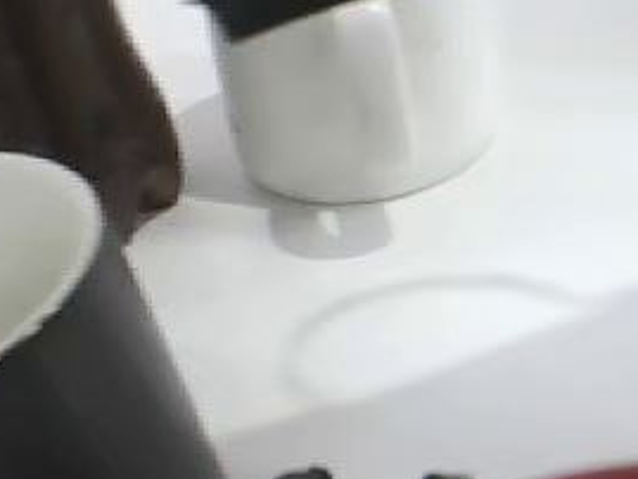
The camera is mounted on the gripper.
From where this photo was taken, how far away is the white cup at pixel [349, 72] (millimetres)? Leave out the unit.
317
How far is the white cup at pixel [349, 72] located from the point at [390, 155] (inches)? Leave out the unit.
1.2
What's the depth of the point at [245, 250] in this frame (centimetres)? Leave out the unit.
34.5
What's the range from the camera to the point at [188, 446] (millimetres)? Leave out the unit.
222
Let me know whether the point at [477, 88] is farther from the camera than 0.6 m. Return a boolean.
false
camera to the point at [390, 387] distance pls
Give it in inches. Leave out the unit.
11.0
